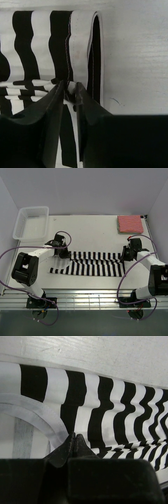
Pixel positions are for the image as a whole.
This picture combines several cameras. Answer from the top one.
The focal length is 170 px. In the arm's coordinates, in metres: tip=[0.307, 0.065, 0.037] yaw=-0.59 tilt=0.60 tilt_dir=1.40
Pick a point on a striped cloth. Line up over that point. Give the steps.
Striped cloth: pixel (4, 39)
Going straight down, the gripper lands at: (71, 83)
Gap right in the picture ~ -0.074 m
Gap up in the picture ~ 0.036 m
Picture right, in the arm's axes = (cos(yaw), sin(yaw)) = (cos(-0.59), sin(-0.59)) = (0.831, -0.556)
Picture up, in the arm's axes = (-sin(yaw), cos(yaw)) = (0.556, 0.831)
Move = gap right * picture right + gap up * picture up = -0.074 * (0.831, -0.556) + 0.036 * (0.556, 0.831) = (-0.041, 0.071) m
New position = tip + move = (0.307, 0.065) + (-0.041, 0.071) = (0.266, 0.136) m
Length of the move = sqrt((-0.041)**2 + 0.071**2) = 0.082 m
Lined up before moving (within 0.02 m)? 0.082 >= 0.02, so no
